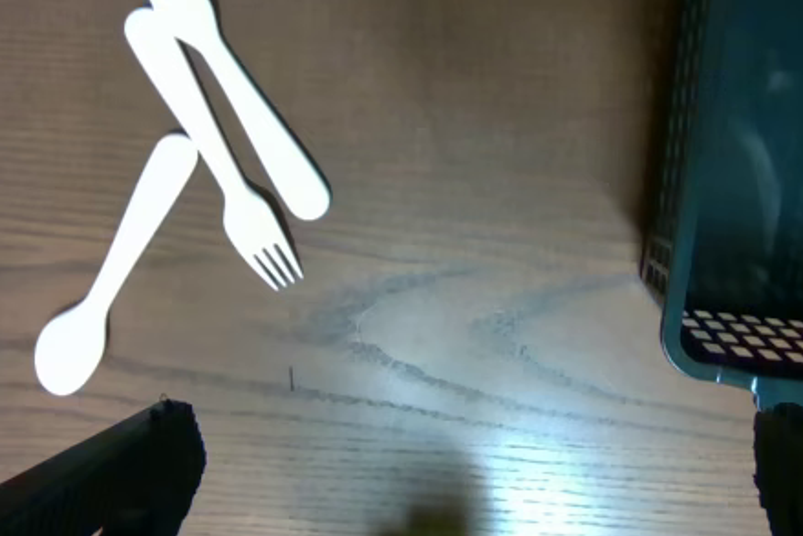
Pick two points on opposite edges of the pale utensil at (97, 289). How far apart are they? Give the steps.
Physical size ≈ 16.1 cm
Edges: (48, 390), (176, 133)
Size in the image = sqrt((176 - 48)^2 + (390 - 133)^2) = 287 px
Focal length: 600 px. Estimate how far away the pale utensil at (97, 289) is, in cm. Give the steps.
Depth = focal length * physical size / size in the image = 600 * 16.1 / 287 = 33.7 cm
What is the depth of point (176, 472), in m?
0.09
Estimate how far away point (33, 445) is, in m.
0.33
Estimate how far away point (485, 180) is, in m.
0.31
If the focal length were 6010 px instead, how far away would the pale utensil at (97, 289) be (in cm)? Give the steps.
Depth = focal length * physical size / size in the image = 6010 * 16.1 / 287 = 337.1 cm
